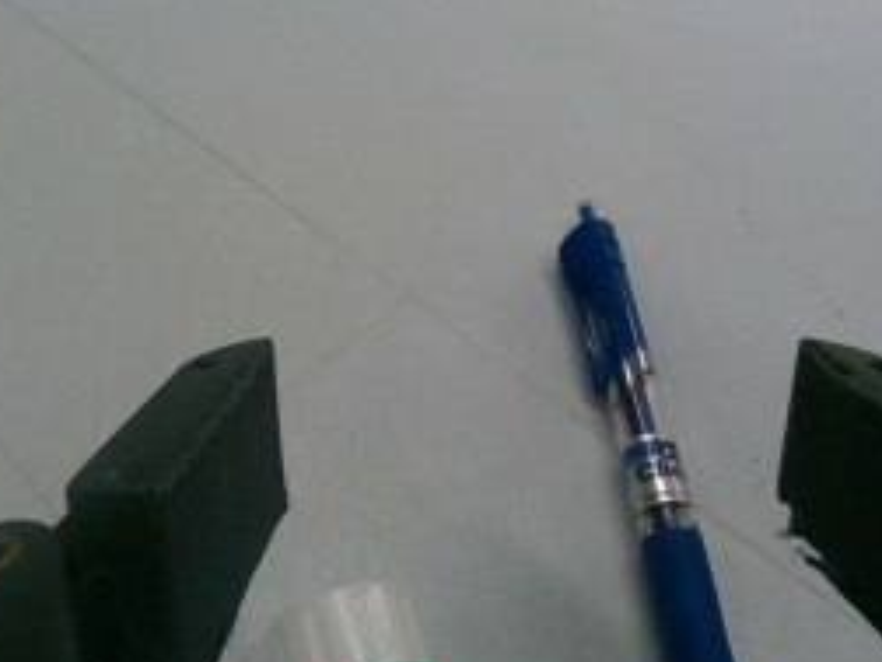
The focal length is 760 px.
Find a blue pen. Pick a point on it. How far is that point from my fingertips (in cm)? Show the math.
Where the fingertips would meet: at (524, 390), depth ≈ 11.2 cm
Blue pen: at (684, 628), depth ≈ 13.2 cm
Forward = object depth - fingertip depth = 13.2 - 11.2 = 2.0 cm
Right of the fingertips ≈ 3.0 cm
Down from the fingertips ≈ 4.3 cm
Total distance = √(forward² + right² + down²) = √(2.0² + 3.0² + 4.3²) = 5.6 cm
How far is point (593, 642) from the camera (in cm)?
14.0
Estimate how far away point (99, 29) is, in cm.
27.5
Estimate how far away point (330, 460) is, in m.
0.16
